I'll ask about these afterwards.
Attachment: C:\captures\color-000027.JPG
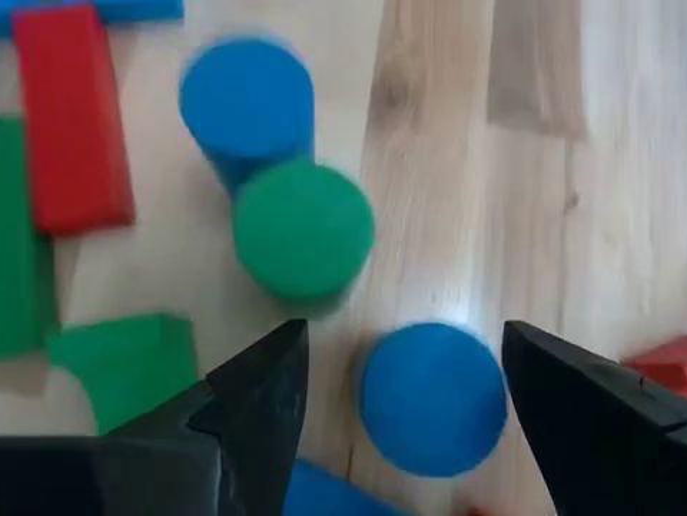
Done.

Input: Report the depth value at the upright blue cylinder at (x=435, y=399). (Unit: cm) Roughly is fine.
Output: 9
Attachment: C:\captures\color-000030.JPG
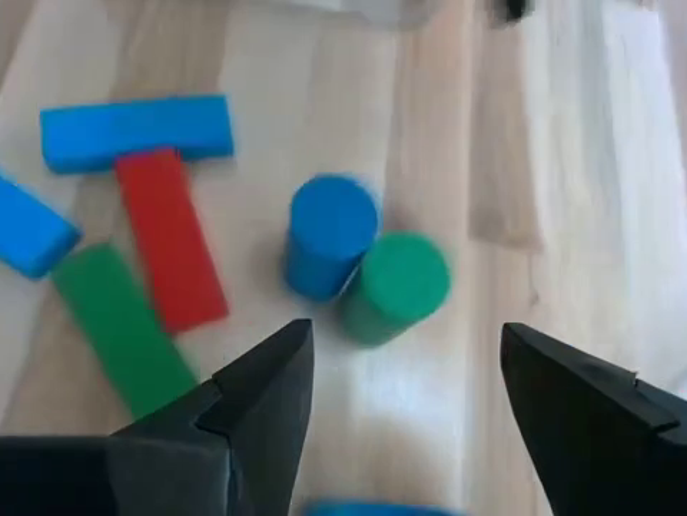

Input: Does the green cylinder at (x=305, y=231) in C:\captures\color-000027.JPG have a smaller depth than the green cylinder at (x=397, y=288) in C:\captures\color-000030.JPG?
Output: Yes.
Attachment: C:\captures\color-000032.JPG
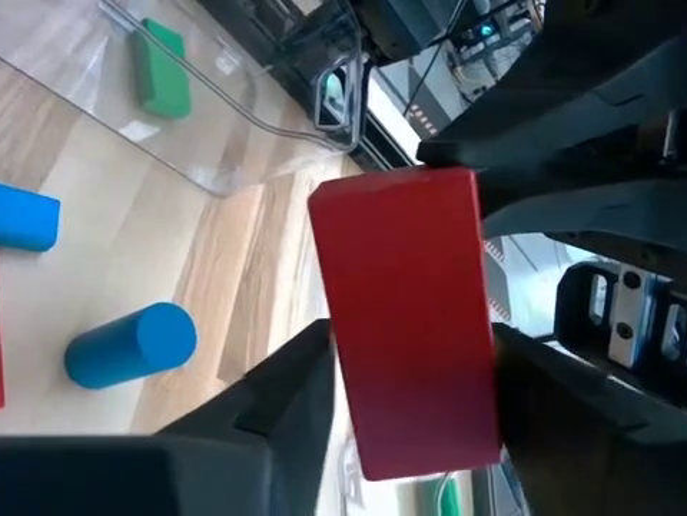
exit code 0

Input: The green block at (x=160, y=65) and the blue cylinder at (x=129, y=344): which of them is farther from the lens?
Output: green block
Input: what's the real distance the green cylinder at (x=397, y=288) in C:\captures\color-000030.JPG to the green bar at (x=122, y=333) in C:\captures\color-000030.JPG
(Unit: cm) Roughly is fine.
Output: 11
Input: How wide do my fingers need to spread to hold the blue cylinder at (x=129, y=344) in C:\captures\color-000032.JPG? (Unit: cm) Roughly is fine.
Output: 3
